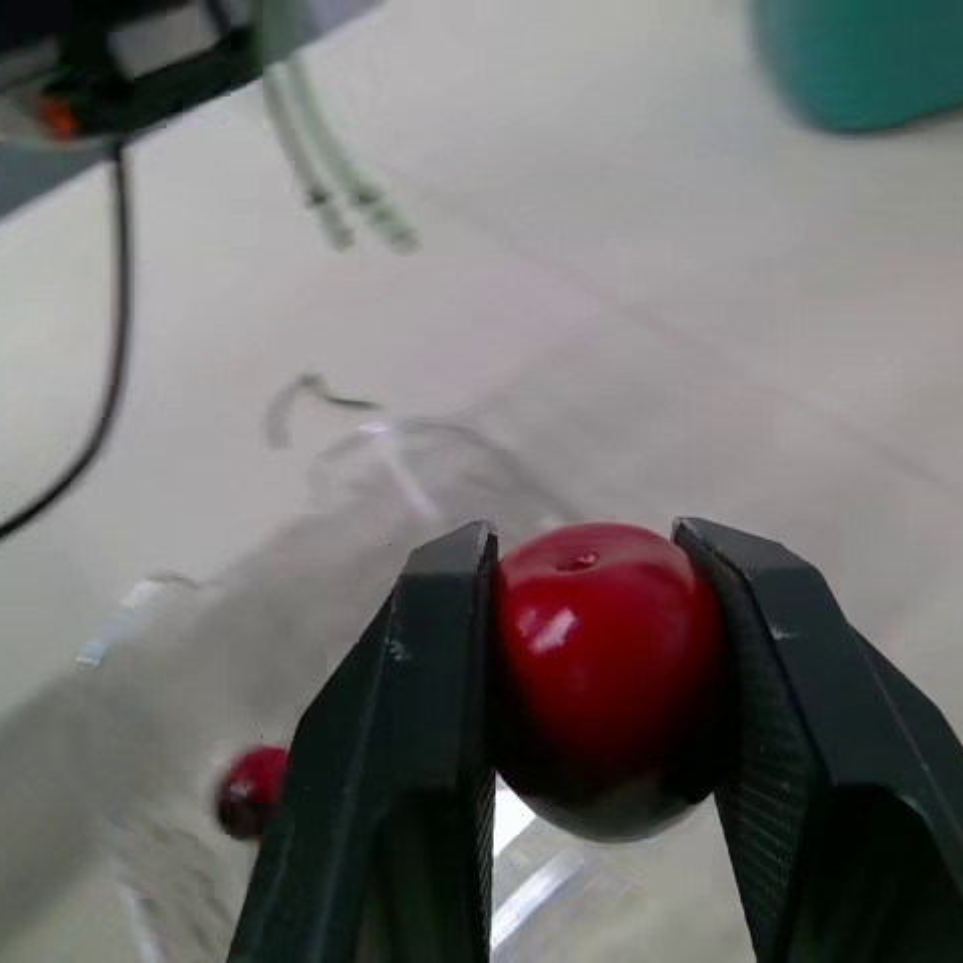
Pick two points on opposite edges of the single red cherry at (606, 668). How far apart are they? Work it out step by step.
Actual size: about 3.2 cm
Edge pixels: (599, 839), (613, 525)
Size in pixels = sqrt((613 - 599)^2 + (839 - 525)^2) = 314 px
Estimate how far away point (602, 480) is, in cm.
31.7
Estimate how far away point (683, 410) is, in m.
0.329
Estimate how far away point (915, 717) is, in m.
0.062
